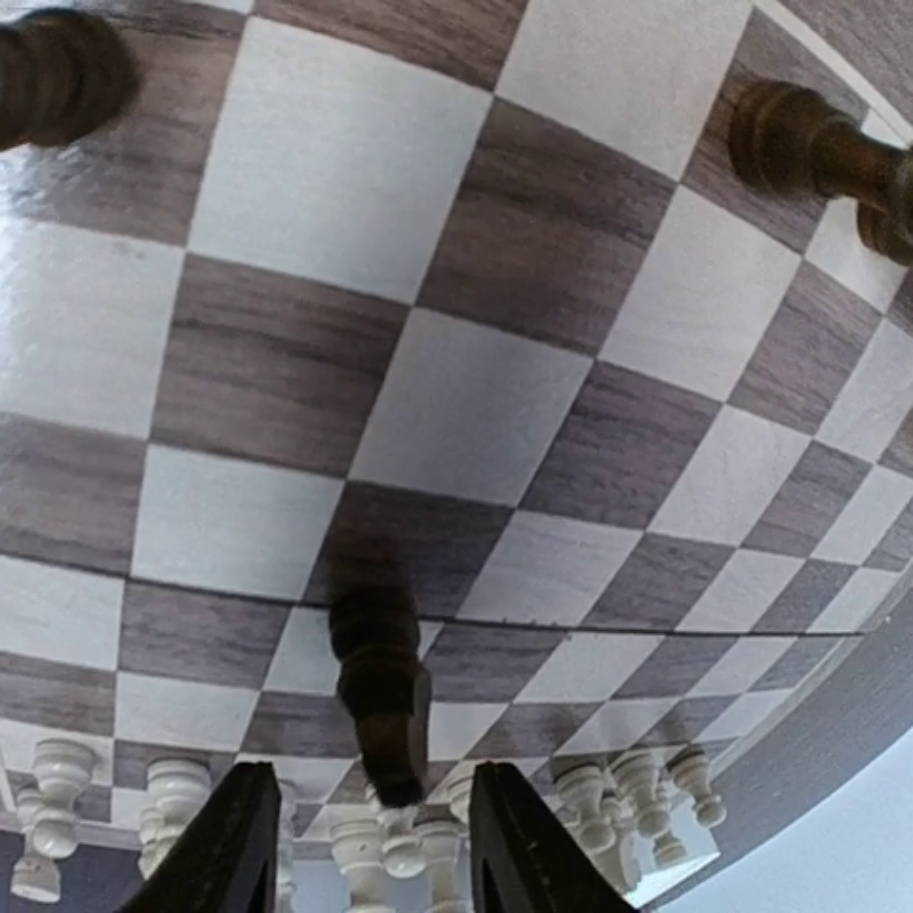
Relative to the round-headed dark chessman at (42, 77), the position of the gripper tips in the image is lower.
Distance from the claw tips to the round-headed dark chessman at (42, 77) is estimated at 10.3 centimeters.
